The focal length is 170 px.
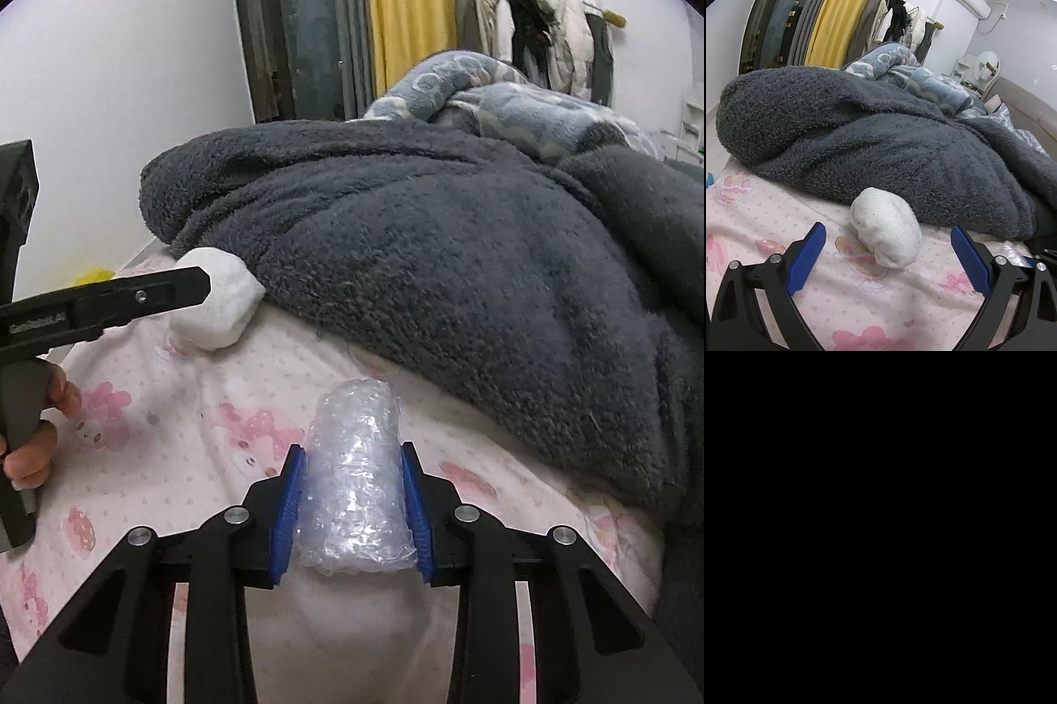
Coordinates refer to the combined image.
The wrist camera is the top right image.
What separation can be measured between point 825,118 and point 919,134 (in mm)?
106

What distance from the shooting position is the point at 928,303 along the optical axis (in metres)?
0.108

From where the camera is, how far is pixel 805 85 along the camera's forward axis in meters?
0.133

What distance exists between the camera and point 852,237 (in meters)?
0.138

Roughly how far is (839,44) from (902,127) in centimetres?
173.7

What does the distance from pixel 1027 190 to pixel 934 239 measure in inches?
8.48

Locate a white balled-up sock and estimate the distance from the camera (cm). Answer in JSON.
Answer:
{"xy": [886, 230], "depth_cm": 10.6}

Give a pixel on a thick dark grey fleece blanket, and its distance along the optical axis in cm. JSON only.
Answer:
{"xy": [889, 140], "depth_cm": 16.6}

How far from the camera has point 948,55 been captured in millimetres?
1766

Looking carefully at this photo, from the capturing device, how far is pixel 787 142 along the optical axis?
0.464 feet

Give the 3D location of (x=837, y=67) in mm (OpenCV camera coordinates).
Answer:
(-476, -1144, 1442)

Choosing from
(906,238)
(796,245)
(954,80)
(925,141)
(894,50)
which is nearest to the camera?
(796,245)

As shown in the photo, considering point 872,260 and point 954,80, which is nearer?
point 872,260

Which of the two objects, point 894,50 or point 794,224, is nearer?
point 794,224

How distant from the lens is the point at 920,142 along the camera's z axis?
0.179 meters

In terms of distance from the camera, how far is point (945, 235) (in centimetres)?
18.1

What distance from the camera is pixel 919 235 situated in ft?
0.416

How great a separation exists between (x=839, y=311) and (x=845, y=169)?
12.1cm

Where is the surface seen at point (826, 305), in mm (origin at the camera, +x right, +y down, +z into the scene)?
(-40, 92, 86)
